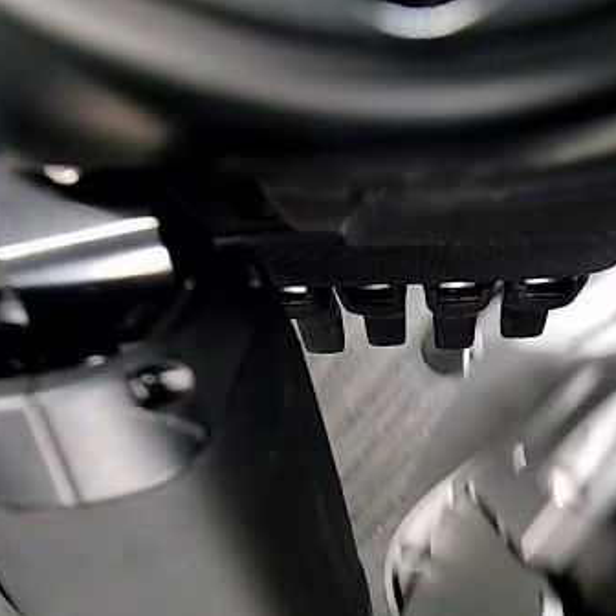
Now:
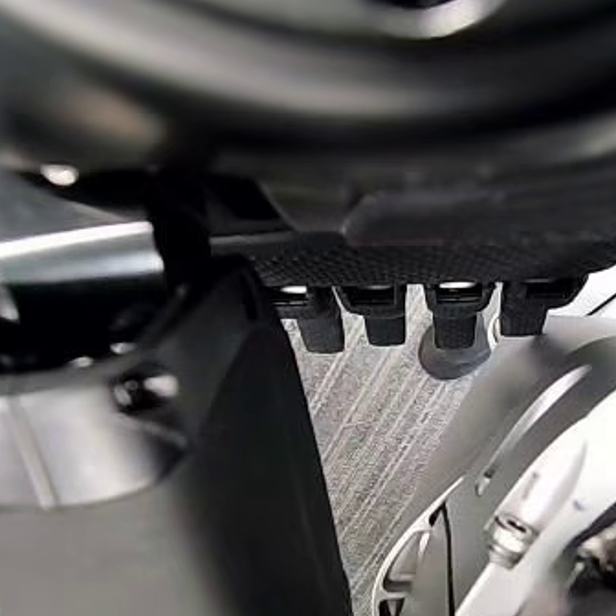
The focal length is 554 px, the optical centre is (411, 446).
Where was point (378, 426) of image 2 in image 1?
[371, 411]
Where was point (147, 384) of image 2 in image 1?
on the gripper
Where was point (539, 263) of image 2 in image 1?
on the gripper
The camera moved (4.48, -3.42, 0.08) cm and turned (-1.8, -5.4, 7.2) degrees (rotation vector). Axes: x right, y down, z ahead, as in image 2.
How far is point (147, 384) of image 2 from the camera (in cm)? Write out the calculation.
In image 1: it moves with the camera, so can't triangulate
Depth by eye: about 4.3 cm
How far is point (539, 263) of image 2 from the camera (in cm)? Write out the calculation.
In image 1: it moves with the camera, so can't triangulate
Depth by eye: about 8.6 cm
